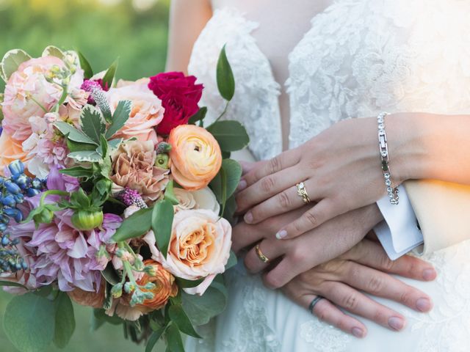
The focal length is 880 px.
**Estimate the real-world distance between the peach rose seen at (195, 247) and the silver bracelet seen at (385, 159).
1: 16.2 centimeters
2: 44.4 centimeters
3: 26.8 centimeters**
1

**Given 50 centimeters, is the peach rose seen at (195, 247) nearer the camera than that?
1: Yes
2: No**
2

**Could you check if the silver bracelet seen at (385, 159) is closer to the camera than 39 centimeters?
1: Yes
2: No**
2

